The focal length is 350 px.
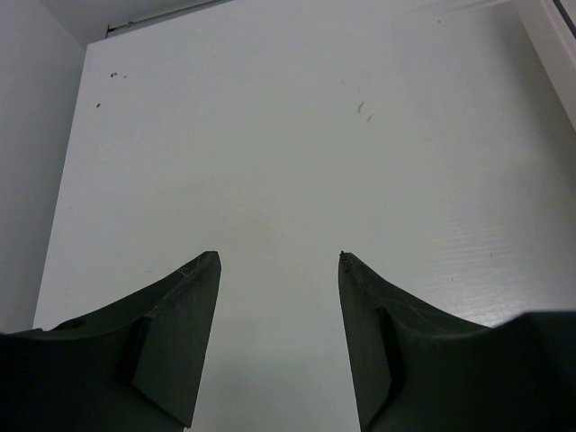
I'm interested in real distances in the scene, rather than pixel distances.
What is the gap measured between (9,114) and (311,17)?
0.390m

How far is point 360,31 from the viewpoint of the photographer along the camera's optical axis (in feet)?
1.258

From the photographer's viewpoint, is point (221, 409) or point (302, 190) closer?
point (221, 409)

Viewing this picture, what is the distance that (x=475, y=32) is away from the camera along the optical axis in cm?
34.7

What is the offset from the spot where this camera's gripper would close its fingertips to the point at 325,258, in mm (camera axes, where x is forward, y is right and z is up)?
(148, 35, -17)

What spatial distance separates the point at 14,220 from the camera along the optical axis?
42.0cm

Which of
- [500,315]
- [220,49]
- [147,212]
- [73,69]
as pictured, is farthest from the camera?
[73,69]

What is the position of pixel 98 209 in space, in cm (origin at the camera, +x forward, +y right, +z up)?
(37.6, -20.7, 0.8)

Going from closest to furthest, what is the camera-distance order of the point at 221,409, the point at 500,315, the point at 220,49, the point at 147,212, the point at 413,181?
1. the point at 500,315
2. the point at 221,409
3. the point at 413,181
4. the point at 147,212
5. the point at 220,49

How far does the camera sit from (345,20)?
15.57 inches

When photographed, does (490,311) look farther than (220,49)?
No

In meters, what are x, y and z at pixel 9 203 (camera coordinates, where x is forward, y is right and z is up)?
(0.419, -0.338, 0.015)

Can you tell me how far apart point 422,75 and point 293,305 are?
9.94 inches

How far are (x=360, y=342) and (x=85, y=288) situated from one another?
0.328m

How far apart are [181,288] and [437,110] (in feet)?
0.995

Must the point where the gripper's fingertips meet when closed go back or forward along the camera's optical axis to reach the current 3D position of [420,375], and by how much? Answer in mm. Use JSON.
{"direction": "back", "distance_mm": 93}

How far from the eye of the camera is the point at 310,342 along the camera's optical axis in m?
0.275

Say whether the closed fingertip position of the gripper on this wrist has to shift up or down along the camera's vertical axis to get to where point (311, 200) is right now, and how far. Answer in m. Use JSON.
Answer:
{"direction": "up", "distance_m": 0.033}

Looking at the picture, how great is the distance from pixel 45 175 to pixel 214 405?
1.271 ft

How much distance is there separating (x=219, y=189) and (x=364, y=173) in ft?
0.462

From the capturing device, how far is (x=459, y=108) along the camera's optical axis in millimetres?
320

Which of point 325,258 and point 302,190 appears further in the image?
point 302,190

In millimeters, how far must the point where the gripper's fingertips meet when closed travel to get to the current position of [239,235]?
180

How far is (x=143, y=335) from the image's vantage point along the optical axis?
7.6 cm

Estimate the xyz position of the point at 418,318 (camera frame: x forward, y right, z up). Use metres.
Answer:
(0.077, 0.028, -0.022)

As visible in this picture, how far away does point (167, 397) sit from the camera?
0.091m

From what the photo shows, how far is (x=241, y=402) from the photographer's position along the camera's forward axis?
27.1 cm
